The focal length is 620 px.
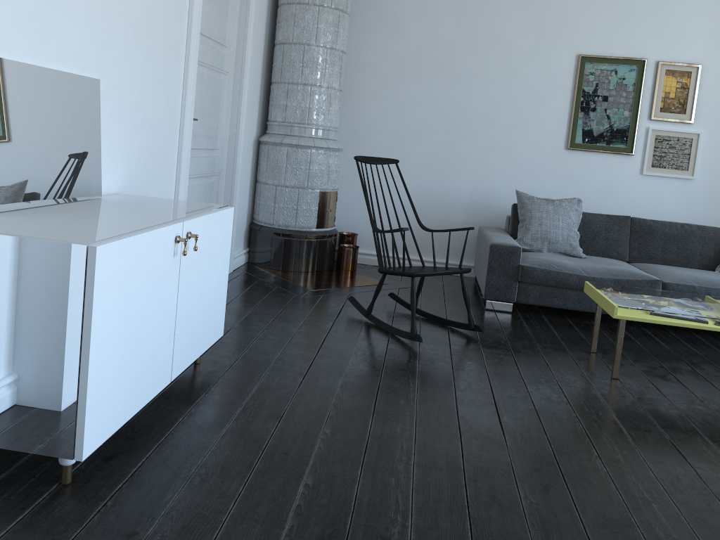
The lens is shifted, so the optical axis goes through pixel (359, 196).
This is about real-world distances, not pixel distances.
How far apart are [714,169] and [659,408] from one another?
3114 mm

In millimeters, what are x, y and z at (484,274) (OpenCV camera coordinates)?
(902, 567, 4477)

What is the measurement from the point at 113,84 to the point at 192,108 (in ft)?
2.85

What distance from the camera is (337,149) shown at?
511cm

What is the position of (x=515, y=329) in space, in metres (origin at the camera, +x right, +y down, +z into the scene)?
(1.00, 0.85, 3.97)

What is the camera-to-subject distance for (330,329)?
3600 millimetres

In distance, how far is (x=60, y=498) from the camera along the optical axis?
68.9 inches

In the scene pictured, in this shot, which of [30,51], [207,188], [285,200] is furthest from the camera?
[285,200]

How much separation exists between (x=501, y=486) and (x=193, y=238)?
1.41 metres

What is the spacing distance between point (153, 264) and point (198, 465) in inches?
26.1

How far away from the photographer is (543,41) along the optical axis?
5.33 m

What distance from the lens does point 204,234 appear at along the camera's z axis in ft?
8.26

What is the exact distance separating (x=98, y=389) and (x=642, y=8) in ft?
16.8

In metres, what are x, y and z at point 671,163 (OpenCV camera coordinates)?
(2.66, -0.28, 5.28)

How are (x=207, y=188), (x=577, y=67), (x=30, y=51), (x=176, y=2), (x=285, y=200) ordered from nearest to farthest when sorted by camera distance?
(x=30, y=51), (x=176, y=2), (x=207, y=188), (x=285, y=200), (x=577, y=67)

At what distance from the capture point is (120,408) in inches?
76.0

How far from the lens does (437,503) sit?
1.92 m

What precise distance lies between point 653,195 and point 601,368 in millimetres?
2467

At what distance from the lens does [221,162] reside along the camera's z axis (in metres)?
4.50

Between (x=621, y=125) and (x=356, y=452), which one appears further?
(x=621, y=125)

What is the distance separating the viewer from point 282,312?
3.82 meters

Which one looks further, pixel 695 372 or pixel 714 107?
pixel 714 107
